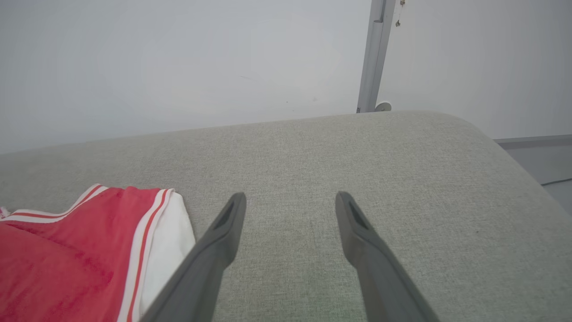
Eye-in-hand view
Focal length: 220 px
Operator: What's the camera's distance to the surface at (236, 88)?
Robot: 48.0 centimeters
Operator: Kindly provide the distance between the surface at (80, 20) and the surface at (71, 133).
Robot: 26.5 centimeters
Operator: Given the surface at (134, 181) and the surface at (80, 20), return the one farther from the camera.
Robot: The surface at (80, 20)
